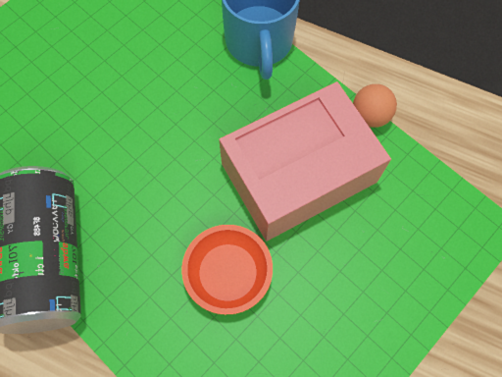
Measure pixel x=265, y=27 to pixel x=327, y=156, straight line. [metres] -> 0.13
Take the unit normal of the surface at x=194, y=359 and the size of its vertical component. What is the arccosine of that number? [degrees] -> 0
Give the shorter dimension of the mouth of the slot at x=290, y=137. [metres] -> 0.04
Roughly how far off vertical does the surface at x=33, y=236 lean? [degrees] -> 71
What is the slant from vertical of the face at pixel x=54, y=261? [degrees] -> 45
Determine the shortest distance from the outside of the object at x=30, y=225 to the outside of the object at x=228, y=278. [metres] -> 0.08
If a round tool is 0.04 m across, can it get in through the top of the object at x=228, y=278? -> yes
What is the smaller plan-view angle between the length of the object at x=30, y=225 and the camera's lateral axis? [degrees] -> 81
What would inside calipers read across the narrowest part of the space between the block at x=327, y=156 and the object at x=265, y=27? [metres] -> 0.04
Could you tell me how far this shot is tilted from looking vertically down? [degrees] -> 21
